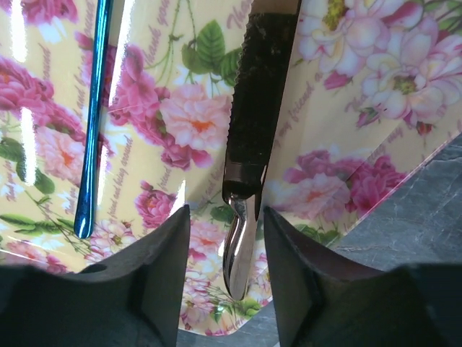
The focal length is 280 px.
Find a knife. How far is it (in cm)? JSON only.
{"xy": [268, 40], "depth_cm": 9.0}
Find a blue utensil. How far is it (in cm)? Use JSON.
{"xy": [84, 222], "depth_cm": 16.7}
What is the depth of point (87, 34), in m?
0.10
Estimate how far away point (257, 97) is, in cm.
10.0
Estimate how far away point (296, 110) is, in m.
0.11
